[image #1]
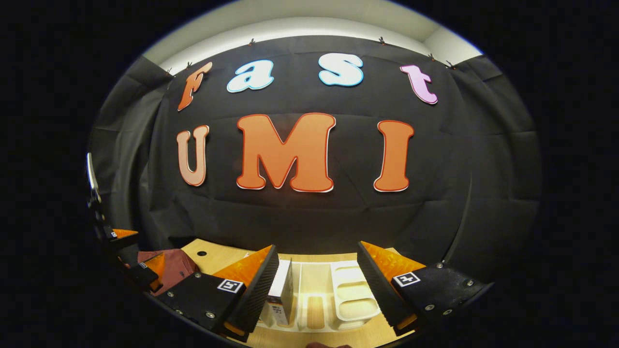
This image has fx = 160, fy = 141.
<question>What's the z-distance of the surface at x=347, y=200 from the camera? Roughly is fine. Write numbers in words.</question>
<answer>Five hundred forty millimetres</answer>
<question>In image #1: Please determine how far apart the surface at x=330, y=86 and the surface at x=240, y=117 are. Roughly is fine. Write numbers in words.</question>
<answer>Three hundred fifty-eight millimetres</answer>
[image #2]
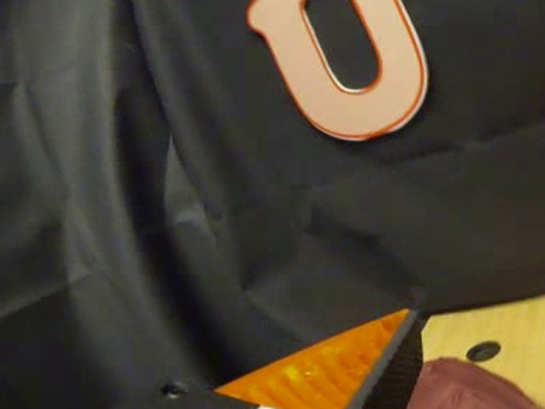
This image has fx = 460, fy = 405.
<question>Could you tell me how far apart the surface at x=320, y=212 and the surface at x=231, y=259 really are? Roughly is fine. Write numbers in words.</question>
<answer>Two hundred millimetres</answer>
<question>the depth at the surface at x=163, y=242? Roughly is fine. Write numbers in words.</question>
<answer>Eight hundred fifty-four millimetres</answer>
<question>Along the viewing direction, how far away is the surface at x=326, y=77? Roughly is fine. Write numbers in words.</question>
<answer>Six hundred fifty-six millimetres</answer>
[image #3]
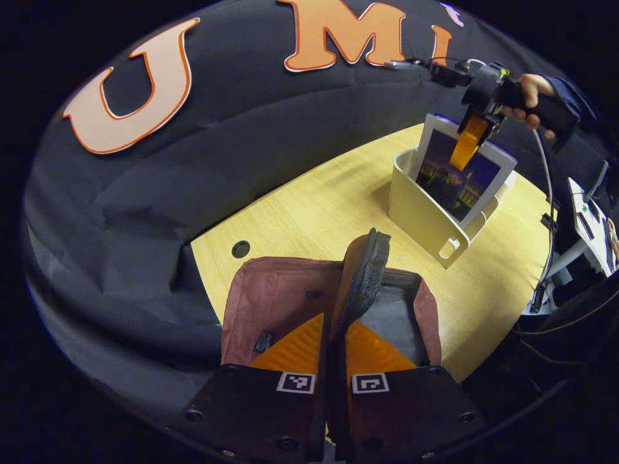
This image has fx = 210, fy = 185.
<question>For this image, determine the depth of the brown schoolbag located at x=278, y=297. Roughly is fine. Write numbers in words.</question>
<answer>Three hundred fifty-four millimetres</answer>
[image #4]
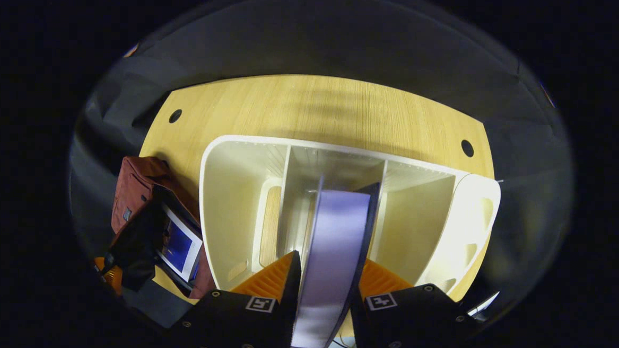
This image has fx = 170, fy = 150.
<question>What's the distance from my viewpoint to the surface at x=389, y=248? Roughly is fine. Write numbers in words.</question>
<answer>Two hundred twenty-seven millimetres</answer>
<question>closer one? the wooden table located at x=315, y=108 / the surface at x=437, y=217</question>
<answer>The surface at x=437, y=217</answer>
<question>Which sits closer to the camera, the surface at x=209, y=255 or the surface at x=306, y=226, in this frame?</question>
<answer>The surface at x=209, y=255</answer>
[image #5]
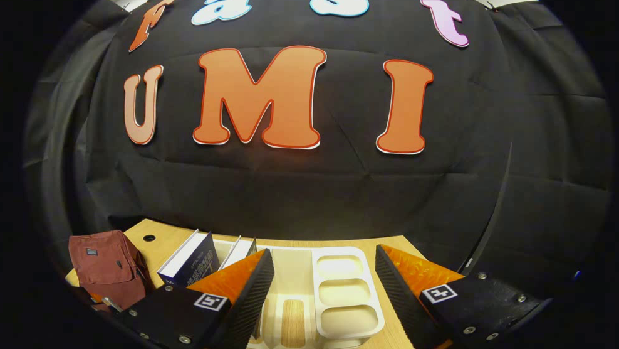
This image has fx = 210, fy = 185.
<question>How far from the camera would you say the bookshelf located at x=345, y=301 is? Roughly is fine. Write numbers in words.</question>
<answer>Two hundred forty-four millimetres</answer>
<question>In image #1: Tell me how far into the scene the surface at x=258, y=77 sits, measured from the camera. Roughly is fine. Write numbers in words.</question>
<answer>Five hundred thirteen millimetres</answer>
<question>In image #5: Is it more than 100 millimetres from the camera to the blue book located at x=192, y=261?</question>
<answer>Yes</answer>
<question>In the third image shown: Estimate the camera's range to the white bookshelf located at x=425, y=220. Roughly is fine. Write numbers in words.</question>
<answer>Three hundred eighty-two millimetres</answer>
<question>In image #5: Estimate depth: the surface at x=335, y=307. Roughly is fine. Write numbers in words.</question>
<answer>Two hundred thirty-one millimetres</answer>
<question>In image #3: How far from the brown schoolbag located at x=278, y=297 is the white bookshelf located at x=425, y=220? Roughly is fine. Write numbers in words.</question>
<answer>Three hundred forty-three millimetres</answer>
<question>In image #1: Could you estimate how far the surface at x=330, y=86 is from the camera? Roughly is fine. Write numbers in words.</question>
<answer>Four hundred eighty-one millimetres</answer>
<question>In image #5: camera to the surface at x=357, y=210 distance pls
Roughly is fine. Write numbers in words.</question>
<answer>Six hundred twelve millimetres</answer>
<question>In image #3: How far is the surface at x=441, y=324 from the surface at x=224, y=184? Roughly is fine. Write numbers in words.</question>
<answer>Six hundred thirty-six millimetres</answer>
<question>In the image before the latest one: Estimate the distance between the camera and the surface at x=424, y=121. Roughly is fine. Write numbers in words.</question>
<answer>Three hundred thirty-three millimetres</answer>
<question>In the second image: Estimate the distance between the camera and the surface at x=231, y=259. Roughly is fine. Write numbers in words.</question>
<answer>Eight hundred fifty-eight millimetres</answer>
